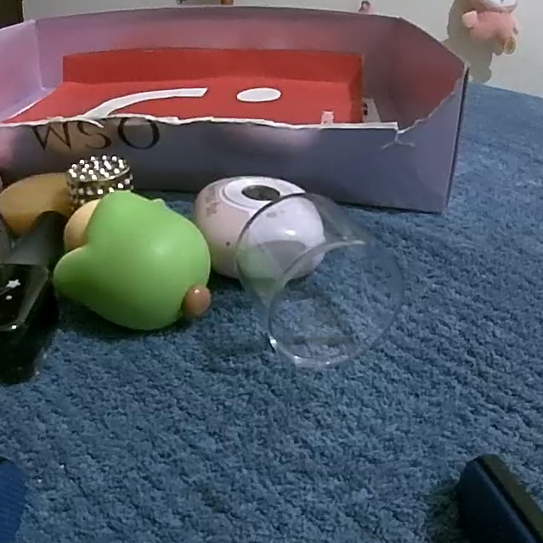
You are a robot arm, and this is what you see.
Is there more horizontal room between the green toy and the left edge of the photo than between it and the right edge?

no

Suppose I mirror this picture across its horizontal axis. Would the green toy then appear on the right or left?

left

